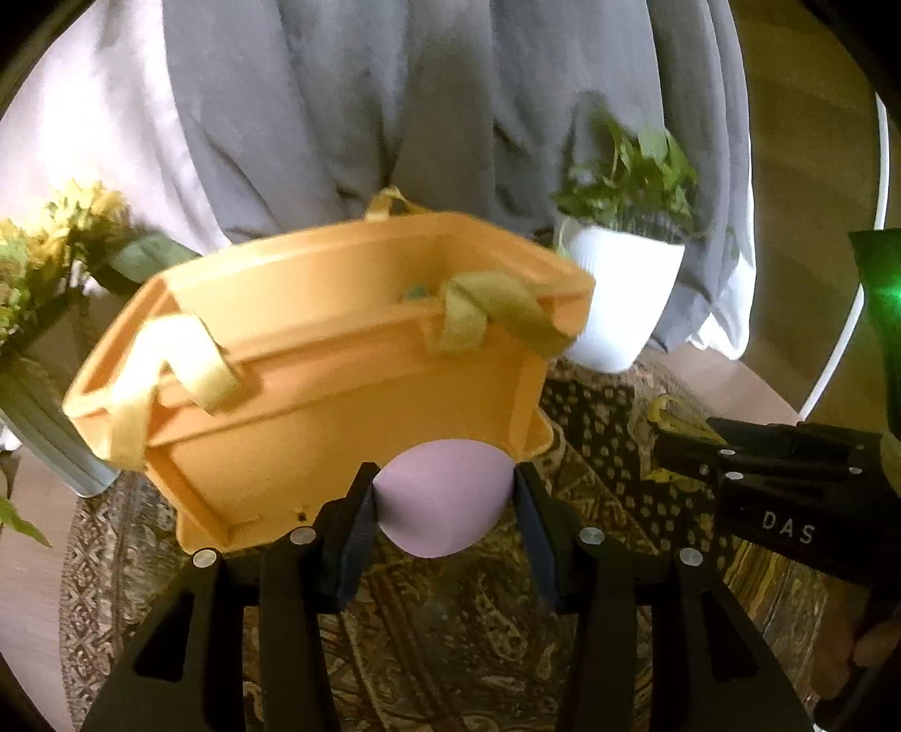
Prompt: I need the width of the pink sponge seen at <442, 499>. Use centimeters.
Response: 4.4 centimeters

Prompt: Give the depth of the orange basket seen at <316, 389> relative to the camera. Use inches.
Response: 5.6 inches

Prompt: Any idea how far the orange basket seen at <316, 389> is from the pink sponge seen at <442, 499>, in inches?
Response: 3.0 inches

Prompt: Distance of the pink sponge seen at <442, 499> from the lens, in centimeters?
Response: 9.6 centimeters

